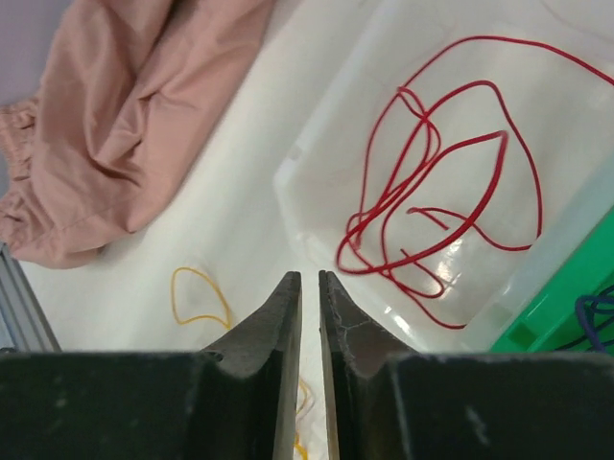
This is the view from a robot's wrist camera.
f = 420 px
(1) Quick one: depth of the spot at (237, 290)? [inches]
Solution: ~12.4 in
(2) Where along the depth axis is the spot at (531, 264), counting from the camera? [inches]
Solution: ~5.3 in
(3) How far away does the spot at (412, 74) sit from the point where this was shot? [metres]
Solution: ~0.248 m
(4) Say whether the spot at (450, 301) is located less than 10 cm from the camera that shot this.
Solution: No
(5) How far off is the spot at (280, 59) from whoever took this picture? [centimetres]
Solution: ~31.3 cm
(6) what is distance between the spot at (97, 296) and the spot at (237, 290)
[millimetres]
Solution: ~203 mm
